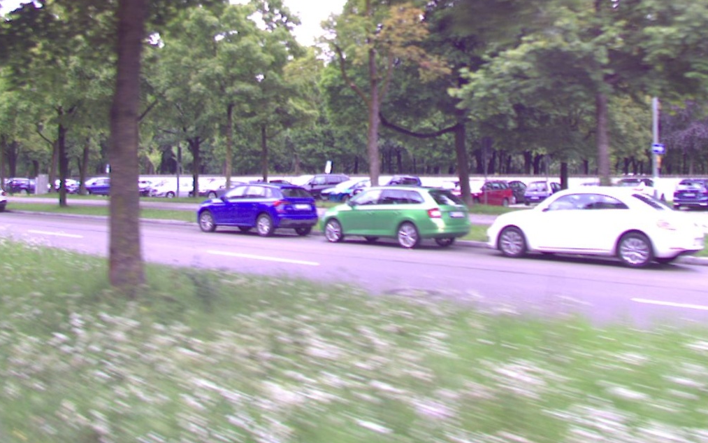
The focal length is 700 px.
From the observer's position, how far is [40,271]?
9544mm

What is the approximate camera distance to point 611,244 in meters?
13.1

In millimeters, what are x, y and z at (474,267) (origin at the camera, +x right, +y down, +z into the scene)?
(2284, 839, 13338)

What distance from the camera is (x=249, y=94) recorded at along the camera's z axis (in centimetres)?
2427

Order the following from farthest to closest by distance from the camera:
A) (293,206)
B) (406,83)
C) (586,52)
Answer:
(406,83) → (293,206) → (586,52)

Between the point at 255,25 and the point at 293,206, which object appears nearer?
the point at 293,206

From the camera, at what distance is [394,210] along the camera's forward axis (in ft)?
54.8

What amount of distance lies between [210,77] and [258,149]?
41.9ft

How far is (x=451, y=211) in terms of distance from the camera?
53.2ft

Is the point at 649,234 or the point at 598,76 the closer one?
the point at 649,234

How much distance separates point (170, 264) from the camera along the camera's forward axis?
13.1 metres

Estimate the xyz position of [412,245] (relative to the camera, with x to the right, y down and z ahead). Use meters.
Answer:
(1.37, 0.53, 16.33)

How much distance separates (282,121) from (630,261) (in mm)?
25279

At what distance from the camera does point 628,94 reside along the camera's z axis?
690 inches

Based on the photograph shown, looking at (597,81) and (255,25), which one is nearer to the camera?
(597,81)

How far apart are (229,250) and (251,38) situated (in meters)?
12.3

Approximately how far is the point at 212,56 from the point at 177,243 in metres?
10.0

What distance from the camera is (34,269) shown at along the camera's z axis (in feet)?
32.3

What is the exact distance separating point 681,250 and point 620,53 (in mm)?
6341

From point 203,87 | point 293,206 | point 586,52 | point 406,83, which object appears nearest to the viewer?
point 586,52

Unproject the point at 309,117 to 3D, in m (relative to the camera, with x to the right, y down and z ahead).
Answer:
(-2.16, -5.03, 34.24)

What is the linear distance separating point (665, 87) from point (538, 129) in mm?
11195

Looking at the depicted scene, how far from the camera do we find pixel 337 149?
6335 centimetres
